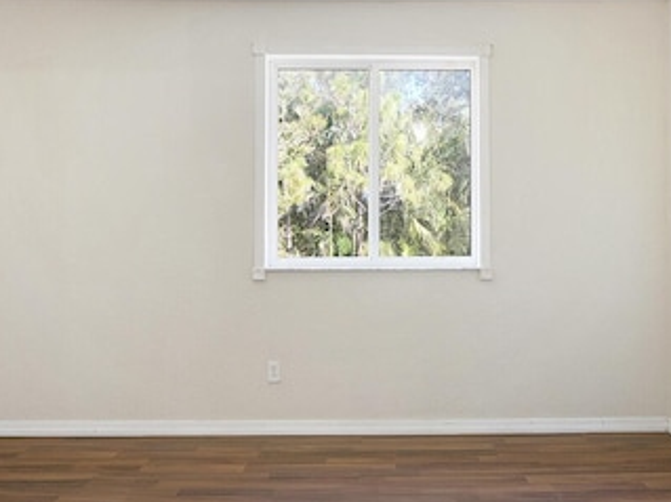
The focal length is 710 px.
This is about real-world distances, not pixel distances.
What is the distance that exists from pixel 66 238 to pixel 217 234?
860mm

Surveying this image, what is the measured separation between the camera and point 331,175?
4211 mm

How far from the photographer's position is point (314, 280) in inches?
162

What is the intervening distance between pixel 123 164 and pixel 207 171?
480 mm

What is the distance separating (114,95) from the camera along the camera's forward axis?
418cm

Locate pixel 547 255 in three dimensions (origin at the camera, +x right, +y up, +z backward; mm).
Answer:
(1235, -24, -4029)

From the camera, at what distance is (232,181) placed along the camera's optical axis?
4136 millimetres

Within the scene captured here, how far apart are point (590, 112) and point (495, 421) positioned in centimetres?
187

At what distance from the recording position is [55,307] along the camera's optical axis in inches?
166

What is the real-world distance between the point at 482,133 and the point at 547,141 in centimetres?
38

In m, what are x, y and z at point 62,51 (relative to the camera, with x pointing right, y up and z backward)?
(-1.55, 1.15, -4.18)

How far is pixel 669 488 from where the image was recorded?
3.10m

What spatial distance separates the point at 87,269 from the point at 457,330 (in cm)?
215

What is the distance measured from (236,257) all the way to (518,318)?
166 centimetres

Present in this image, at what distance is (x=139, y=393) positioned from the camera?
4184 millimetres

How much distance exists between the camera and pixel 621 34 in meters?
3.98

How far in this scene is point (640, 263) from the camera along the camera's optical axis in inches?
157

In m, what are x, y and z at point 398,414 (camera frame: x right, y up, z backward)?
(0.37, -0.94, -4.10)
